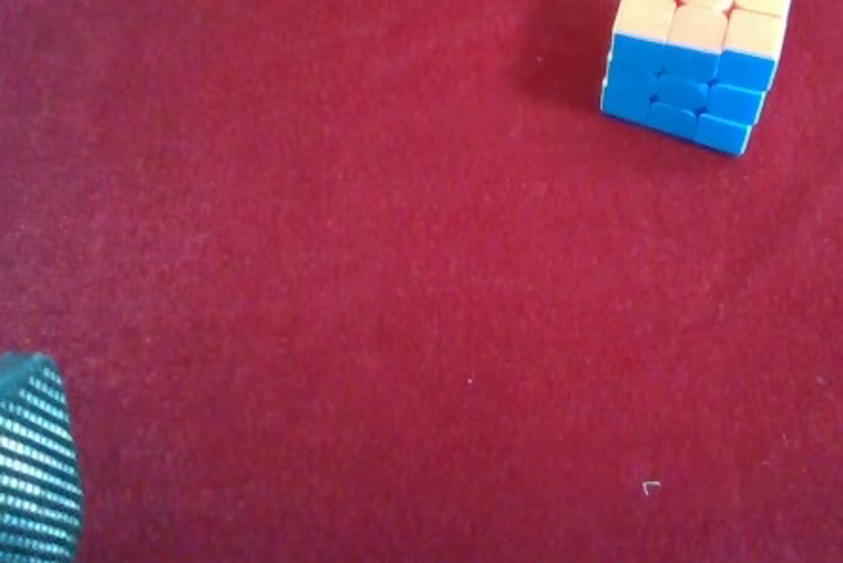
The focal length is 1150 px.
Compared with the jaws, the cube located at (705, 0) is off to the right.
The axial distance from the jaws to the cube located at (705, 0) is 29 cm.
